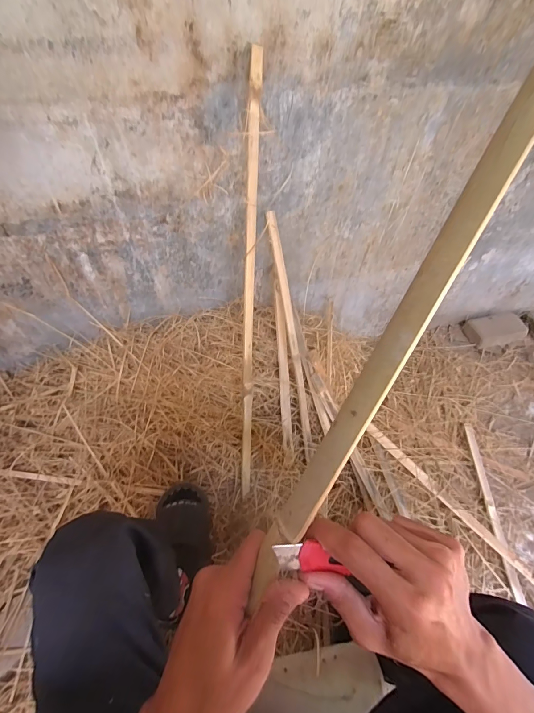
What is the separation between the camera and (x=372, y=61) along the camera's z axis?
60.2 centimetres

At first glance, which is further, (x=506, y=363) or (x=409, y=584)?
(x=506, y=363)

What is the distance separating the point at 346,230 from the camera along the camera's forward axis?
88.2cm

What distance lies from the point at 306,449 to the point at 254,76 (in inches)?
31.02

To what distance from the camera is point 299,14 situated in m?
0.54

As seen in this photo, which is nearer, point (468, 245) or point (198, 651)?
point (468, 245)

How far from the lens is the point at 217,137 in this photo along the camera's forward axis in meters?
0.65

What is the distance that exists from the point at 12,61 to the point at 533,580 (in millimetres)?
1421

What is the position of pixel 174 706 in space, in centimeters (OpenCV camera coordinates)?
(-6.2, 23.2, 22.7)

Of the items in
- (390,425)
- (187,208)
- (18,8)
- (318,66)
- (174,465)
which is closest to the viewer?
(18,8)

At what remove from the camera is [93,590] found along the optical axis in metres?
0.37

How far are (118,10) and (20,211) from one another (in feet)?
1.29

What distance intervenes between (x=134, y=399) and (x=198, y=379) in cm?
18.4

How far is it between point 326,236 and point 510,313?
92.8 centimetres

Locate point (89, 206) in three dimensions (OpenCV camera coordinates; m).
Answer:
(-0.363, -0.305, 0.698)

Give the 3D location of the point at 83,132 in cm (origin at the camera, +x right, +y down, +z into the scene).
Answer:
(-32.1, -39.1, 59.8)

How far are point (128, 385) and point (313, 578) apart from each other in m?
0.78

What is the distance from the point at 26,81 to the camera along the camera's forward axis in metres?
0.53

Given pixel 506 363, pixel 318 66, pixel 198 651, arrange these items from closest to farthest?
pixel 198 651 < pixel 318 66 < pixel 506 363

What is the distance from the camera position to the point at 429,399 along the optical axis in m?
1.10

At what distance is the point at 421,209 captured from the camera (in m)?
0.88

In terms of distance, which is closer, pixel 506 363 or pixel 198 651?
pixel 198 651

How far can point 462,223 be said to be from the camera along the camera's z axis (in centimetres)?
21.2
